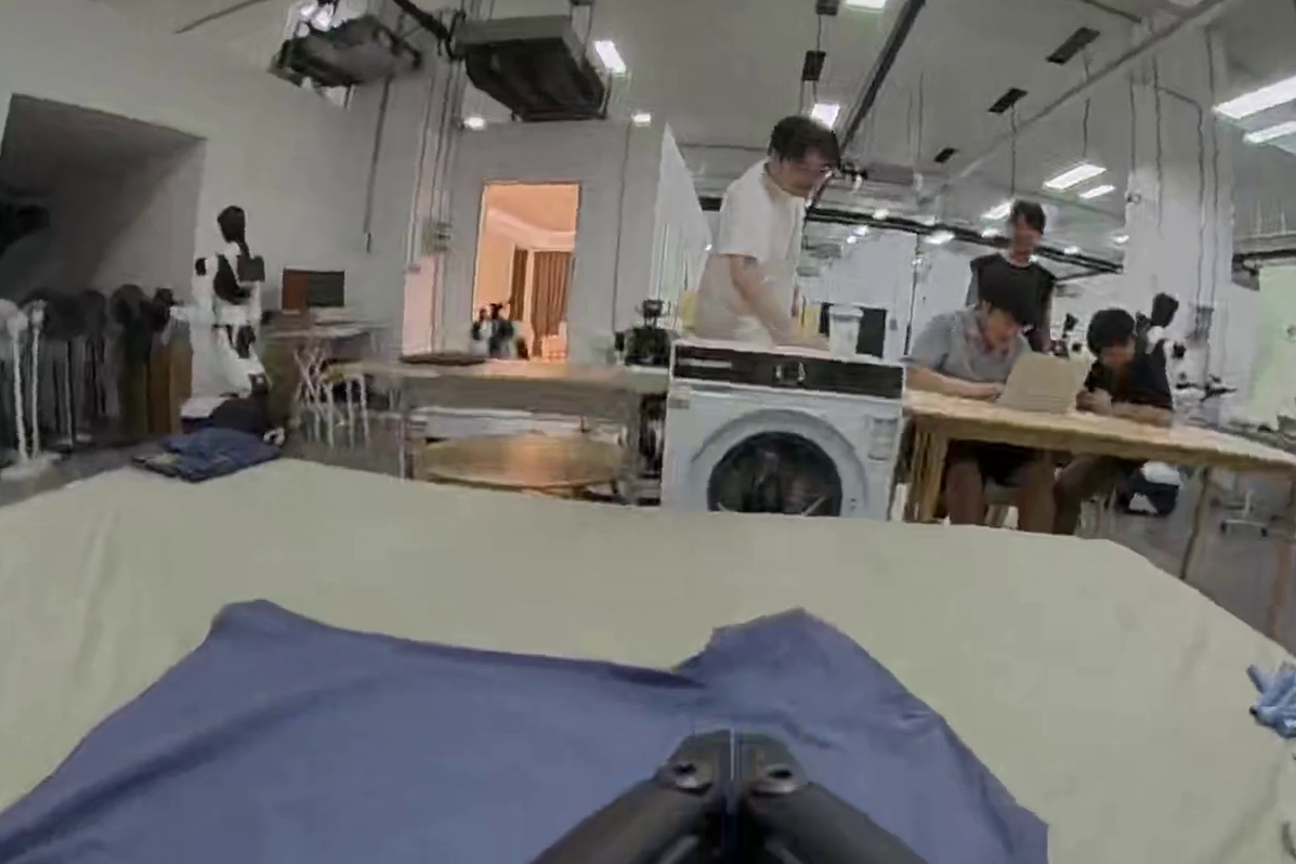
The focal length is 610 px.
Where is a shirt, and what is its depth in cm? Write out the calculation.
Pixel: (762, 222)
Edge pixels: (713, 247), (795, 259)
Span in the image = √((795 − 713)² + (259 − 247)²) = 83 px
Physical span ≈ 27.0 cm
Depth = focal length × physical span / span in the image = 610 × 27.0 / 83 = 198.4 cm
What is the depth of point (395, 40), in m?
4.260
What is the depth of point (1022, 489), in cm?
203.4
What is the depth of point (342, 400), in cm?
412.9
